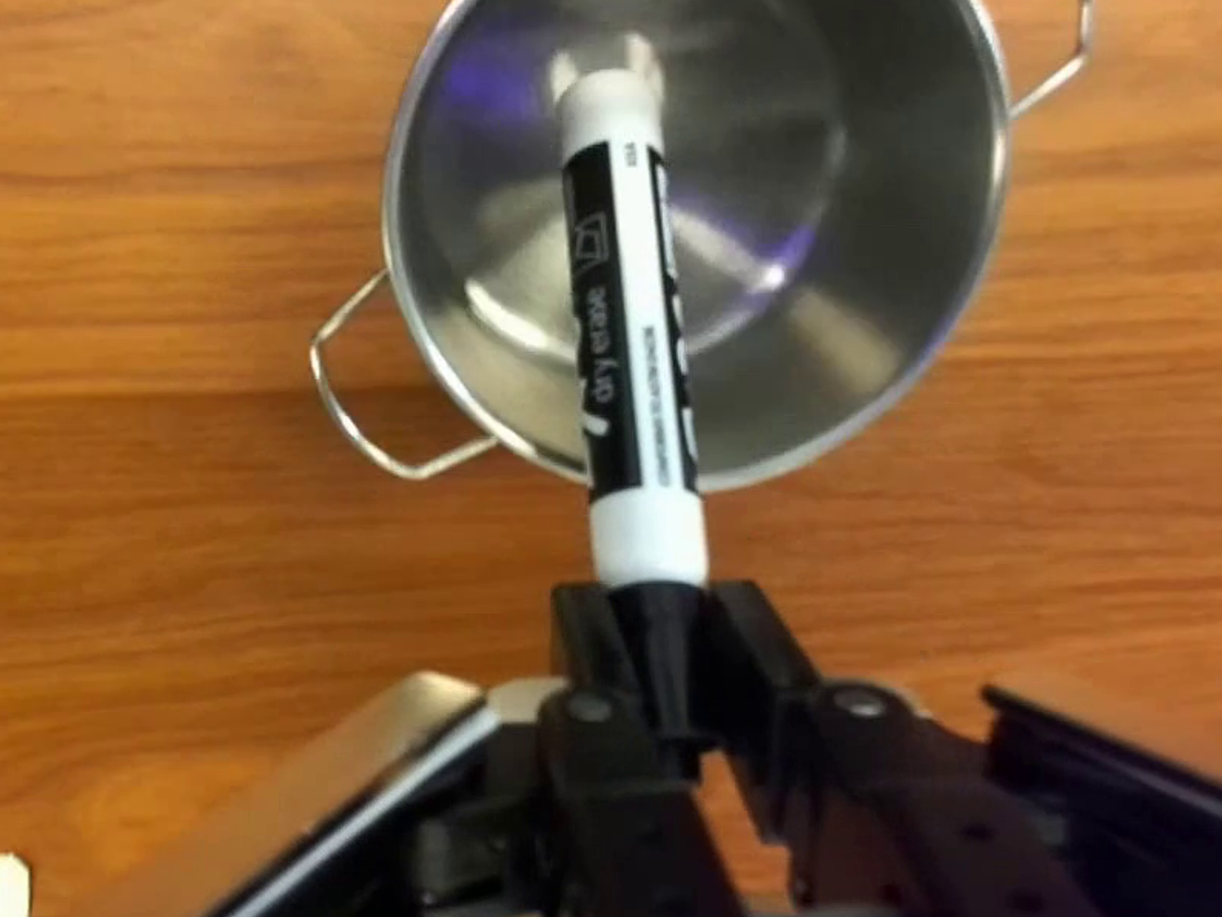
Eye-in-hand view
Q: Can you estimate how wide the marker actually is in centimeters? Number only.
A: 1.6
